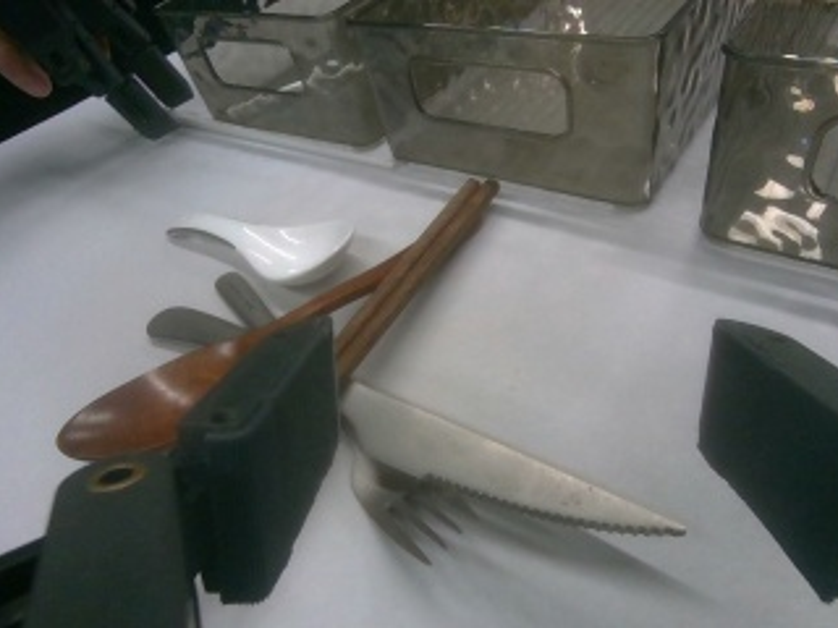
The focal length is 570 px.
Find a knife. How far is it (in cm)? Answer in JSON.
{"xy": [409, 438], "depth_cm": 17.7}
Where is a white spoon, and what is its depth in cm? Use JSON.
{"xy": [294, 255], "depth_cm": 25.8}
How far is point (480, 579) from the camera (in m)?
0.159
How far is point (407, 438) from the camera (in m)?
0.177
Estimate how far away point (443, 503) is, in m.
0.171
